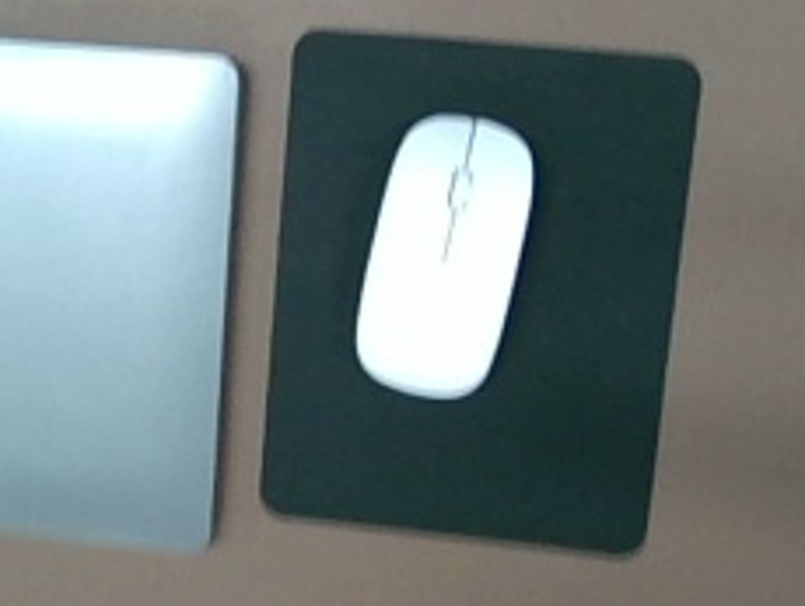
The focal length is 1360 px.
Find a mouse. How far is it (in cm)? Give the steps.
Position in the image: (460, 187)
Edge pixels: (413, 392), (476, 116)
Apparent size = √((476 − 413)² + (392 − 116)²) = 283 px
Actual size ≈ 11.5 cm
Distance = focal length × actual size / apparent size = 1360 × 11.5 / 283 = 55.3 cm
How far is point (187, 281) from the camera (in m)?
0.565
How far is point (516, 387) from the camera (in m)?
0.564
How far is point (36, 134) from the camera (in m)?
0.565
